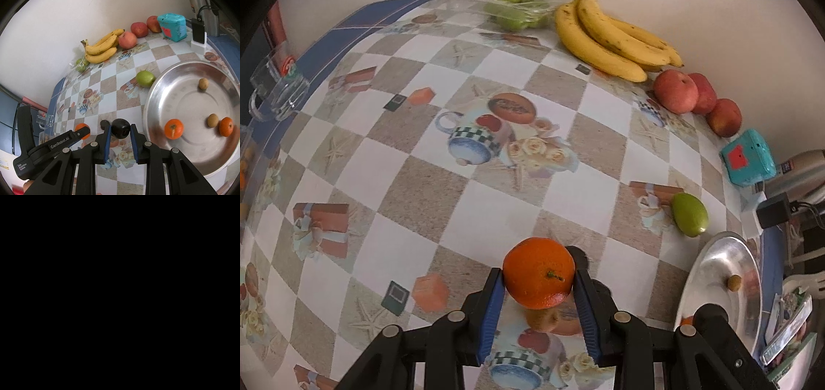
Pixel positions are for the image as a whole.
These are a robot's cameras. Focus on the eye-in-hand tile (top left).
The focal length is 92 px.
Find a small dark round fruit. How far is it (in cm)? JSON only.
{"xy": [120, 128], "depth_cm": 11.5}
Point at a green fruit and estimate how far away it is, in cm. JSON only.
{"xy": [145, 78], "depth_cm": 18.9}
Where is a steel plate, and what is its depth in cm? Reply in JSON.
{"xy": [150, 96], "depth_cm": 16.9}
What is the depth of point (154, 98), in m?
0.172
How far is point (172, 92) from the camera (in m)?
0.174
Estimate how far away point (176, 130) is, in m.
0.122
